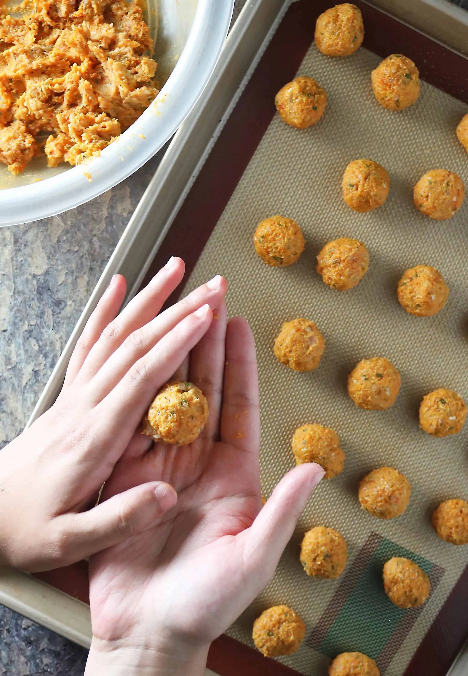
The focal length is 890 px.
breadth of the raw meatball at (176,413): 3.4 cm.
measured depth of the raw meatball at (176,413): 45.2 cm.
